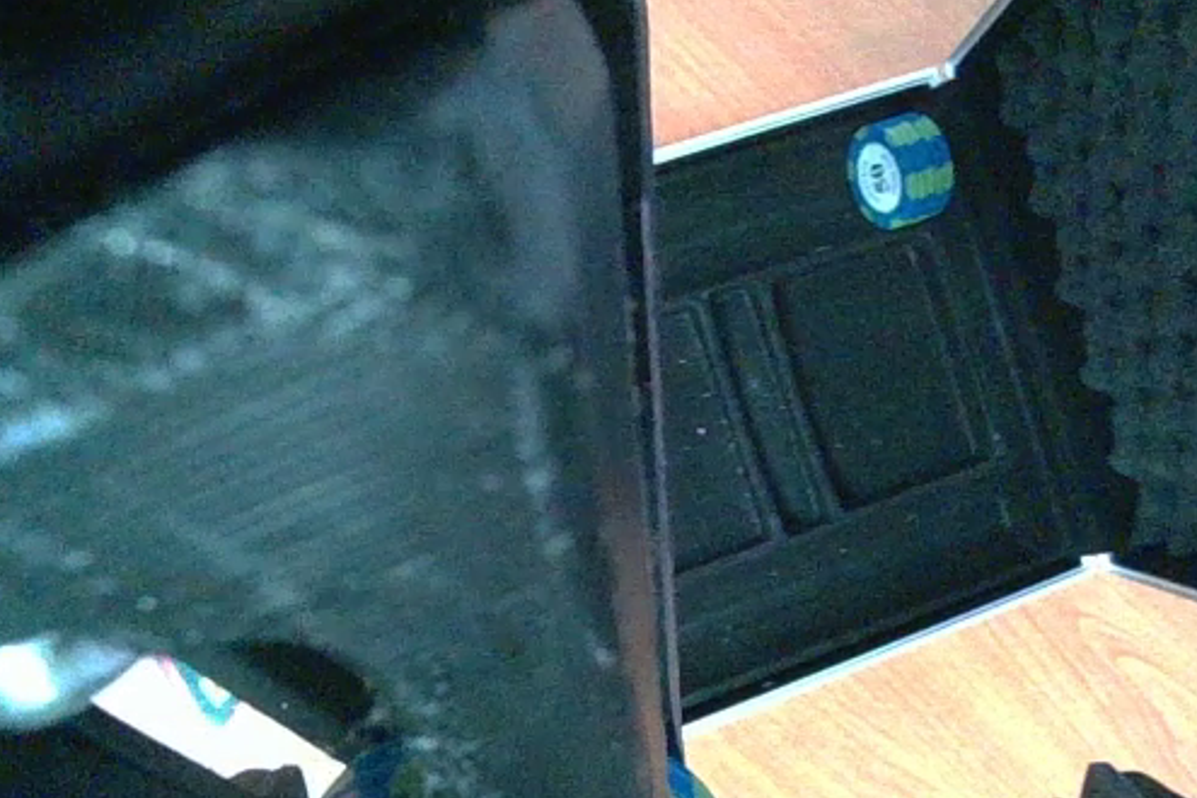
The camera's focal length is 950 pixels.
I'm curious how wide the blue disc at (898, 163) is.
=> It measures about 4.1 cm.
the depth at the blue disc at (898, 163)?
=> The camera is 34.9 cm from the blue disc at (898, 163).
